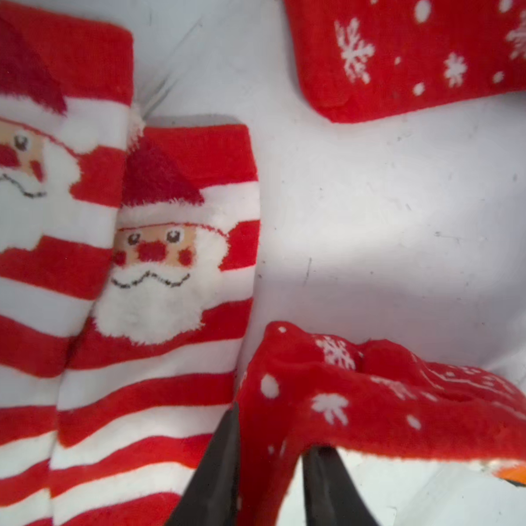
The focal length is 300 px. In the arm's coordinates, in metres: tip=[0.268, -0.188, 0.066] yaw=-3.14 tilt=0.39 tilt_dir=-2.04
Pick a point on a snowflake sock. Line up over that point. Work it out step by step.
Snowflake sock: pixel (388, 57)
Going straight down, the gripper lands at: (275, 426)
Error right in the picture ≈ 0.056 m
Error up in the picture ≈ 0.127 m
Picture right, in the arm's axes = (cos(yaw), sin(yaw)) = (cos(-3.14), sin(-3.14)) = (-1.000, -0.002)
Picture up, in the arm's axes = (-sin(yaw), cos(yaw)) = (0.002, -1.000)
Move = error right × picture right + error up × picture up = 0.056 × (-1.000, -0.002) + 0.127 × (0.002, -1.000) = (-0.056, -0.127) m
Goal = tip + move = (0.268, -0.188) + (-0.056, -0.127) = (0.212, -0.315) m
Distance to move = √((-0.056)² + (-0.127)²) = 0.139 m
Lined up before moving (within 0.02 m)? 0.139 ≥ 0.02, so no
